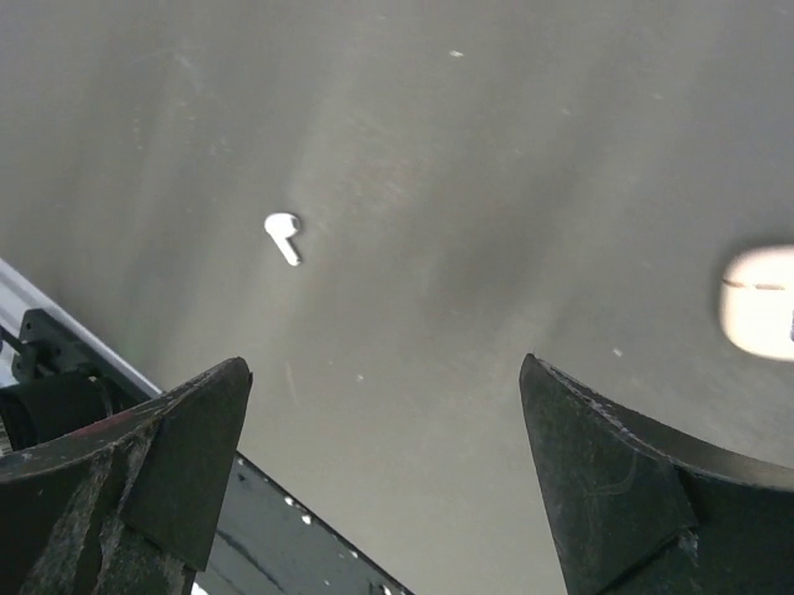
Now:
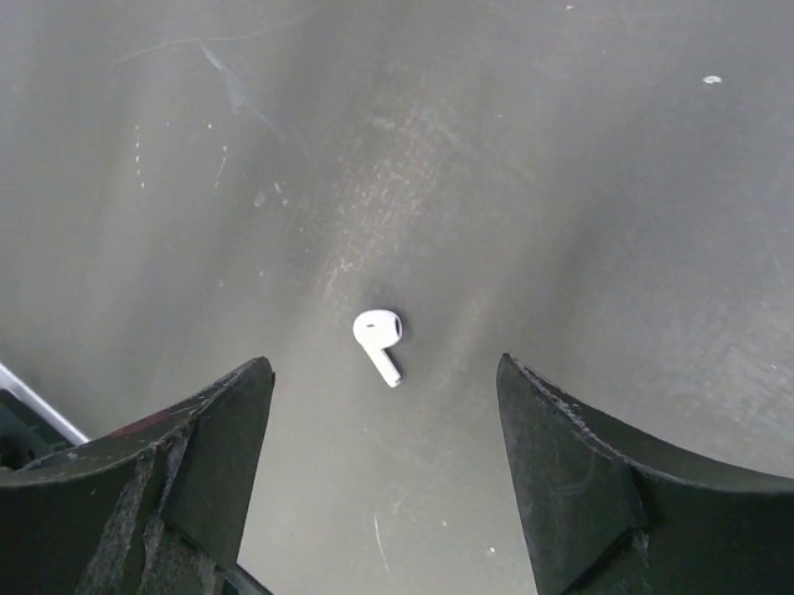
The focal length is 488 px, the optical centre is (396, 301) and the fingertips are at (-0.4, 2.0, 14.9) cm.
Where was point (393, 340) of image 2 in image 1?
[292, 232]
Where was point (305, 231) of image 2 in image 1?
[239, 167]
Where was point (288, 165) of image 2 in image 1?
[231, 126]
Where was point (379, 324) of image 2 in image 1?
[282, 220]
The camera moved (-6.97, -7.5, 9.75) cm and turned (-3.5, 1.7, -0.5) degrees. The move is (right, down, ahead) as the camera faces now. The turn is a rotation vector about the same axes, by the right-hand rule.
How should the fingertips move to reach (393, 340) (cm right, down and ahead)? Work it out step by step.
In image 1: (292, 232)
Lens distortion: small
Without the rotation = (292, 232) rotated by (3.5, -1.7, 0.5) degrees = (276, 200)
Parallax in y = 200 - 340 = -140 px
Pixels from centre = 200 - 301 = -101 px
Depth = (focal length × move down - pixels from centre × move ahead) / parallax = (488 × (-7.5) - (-101) × 9.75) / (-140) = (-3660 - (-984.75)) / (-140) = -2675.25 / (-140) = 19.1 cm
Right of the camera = (x - centre x) × depth / focal length = (393 - 396) × 19.1 / 488 = -0.1 cm
Down from the camera = (y - centre y) × depth / focal length = (340 - 301) × 19.1 / 488 = 1.5 cm
From the fingertips = (right, down, depth) - fingertips = (-0.1, 1.5, 19.1) - (-0.4, 2.0, 14.9) = (0.3, -0.5, 4.2) cm
Between the fingers? no
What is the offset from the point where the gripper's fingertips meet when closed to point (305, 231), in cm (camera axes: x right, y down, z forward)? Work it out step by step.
In image 1: (239, 167)
Lens distortion: small
Without the rotation = (239, 167) rotated by (3.5, -1.7, 0.5) degrees = (221, 131)
Parallax in y = 131 - 231 = -100 px
Pixels from centre = 131 - 301 = -170 px
Depth = (focal length × move down - pixels from centre × move ahead) / parallax = (488 × (-7.5) - (-170) × 9.75) / (-100) = (-3660 - (-1657.5)) / (-100) = -2002.5 / (-100) = 20.0 cm
Right of the camera = (x - centre x) × depth / focal length = (305 - 396) × 20.0 / 488 = -3.7 cm
Down from the camera = (y - centre y) × depth / focal length = (231 - 301) × 20.0 / 488 = -2.9 cm
From the fingertips = (right, down, depth) - fingertips = (-3.7, -2.9, 20.0) - (-0.4, 2.0, 14.9) = (-3.3, -4.9, 5.1) cm
Between the fingers? no
